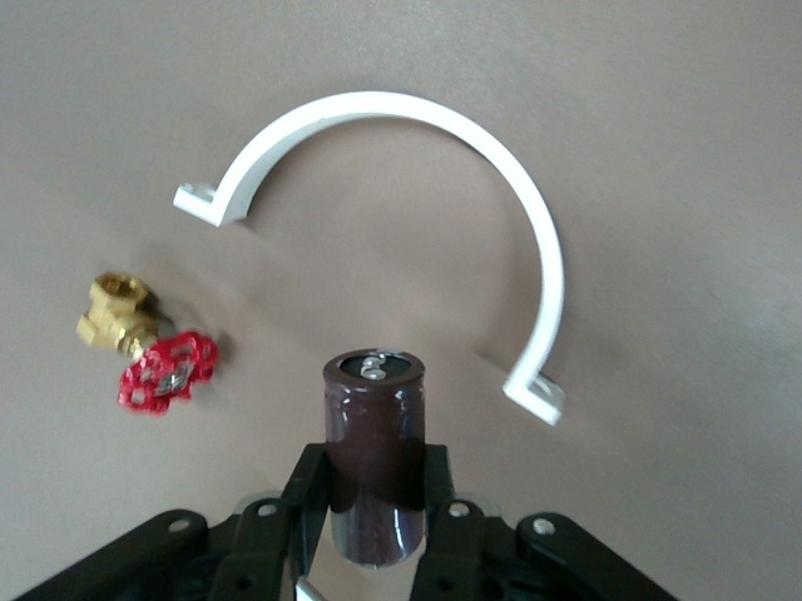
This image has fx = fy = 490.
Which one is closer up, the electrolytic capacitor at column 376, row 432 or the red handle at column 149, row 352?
Looks like the electrolytic capacitor.
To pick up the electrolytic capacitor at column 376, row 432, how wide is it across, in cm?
About 3.0 cm across.
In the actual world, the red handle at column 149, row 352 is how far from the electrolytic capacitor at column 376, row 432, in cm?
Looks like 14.2 cm.
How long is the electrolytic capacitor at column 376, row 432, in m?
I'd guess 0.066 m.
